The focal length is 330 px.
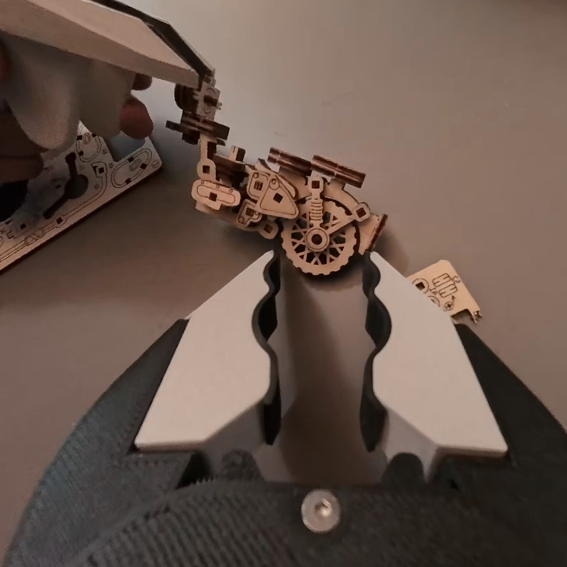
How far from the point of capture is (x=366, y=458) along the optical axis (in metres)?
0.132

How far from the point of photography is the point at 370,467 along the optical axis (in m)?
0.131

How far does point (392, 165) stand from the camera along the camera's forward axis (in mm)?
162

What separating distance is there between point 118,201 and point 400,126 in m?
0.164

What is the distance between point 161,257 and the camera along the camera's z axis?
0.614 ft

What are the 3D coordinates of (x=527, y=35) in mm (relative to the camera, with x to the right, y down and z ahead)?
(129, -131, 159)

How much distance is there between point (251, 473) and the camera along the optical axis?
0.059m

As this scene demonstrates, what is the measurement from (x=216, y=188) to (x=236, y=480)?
0.374 feet

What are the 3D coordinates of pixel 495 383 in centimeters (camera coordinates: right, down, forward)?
(4.8, 2.3, 6.9)

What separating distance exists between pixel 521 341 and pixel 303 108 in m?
0.162

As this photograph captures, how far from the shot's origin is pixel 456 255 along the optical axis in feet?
0.465

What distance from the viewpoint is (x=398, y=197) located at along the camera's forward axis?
0.516 feet

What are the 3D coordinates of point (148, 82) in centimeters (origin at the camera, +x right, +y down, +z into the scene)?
(-7.0, -10.7, 18.4)

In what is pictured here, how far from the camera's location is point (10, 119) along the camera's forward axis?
0.169 m

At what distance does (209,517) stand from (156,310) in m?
0.140

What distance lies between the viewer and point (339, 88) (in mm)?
184

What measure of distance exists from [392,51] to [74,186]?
0.201 meters
